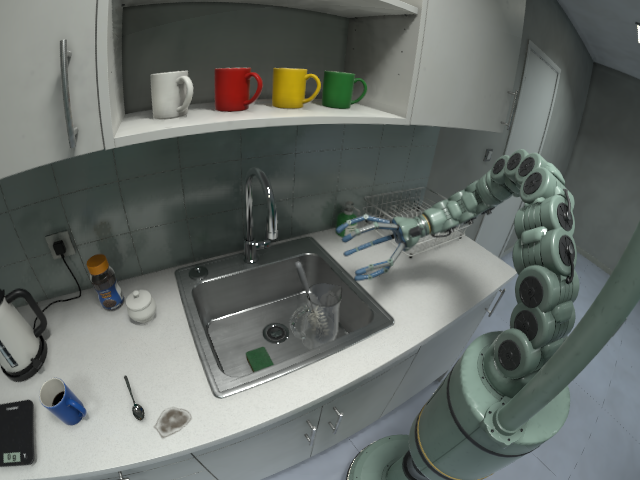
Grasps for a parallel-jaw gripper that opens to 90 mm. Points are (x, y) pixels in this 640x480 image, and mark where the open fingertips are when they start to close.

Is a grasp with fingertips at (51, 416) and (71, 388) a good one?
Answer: Yes

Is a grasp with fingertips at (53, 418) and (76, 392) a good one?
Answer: Yes

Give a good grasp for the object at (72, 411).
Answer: [[53, 418], [76, 393]]

